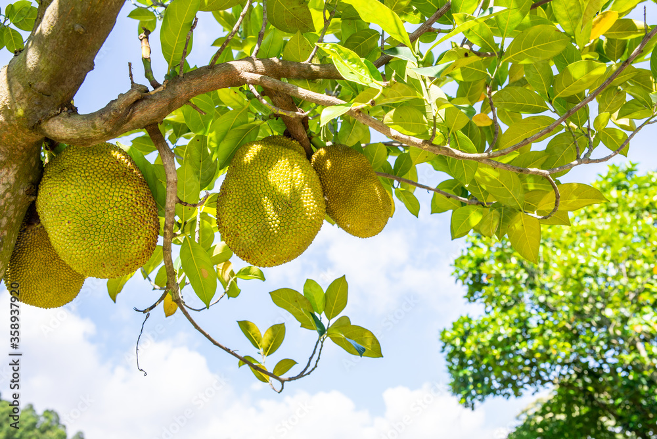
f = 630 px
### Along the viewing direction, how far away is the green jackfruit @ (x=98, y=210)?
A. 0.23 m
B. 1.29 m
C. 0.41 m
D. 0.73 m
B

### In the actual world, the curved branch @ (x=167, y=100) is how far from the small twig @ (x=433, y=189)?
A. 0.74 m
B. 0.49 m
A

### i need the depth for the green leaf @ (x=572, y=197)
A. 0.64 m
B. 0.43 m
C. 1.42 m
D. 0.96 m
C

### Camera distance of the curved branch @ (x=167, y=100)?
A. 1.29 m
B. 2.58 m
A

